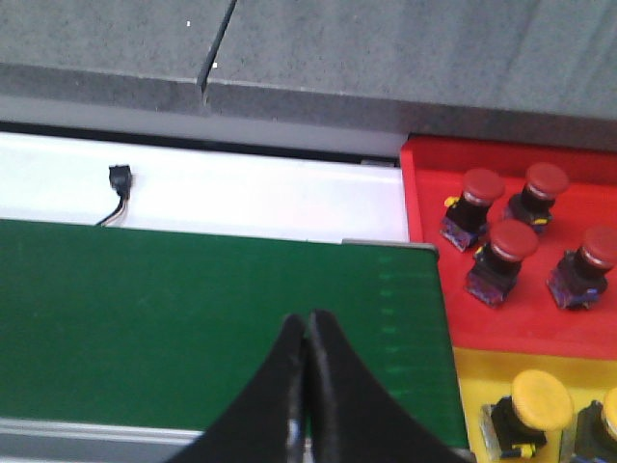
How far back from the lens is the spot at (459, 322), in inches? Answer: 16.3 inches
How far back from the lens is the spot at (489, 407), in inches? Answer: 13.6 inches
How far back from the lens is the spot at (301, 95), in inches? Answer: 18.8 inches
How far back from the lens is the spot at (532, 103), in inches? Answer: 18.8 inches
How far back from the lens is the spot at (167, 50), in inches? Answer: 19.9 inches
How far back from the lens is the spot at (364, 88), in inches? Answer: 18.9 inches
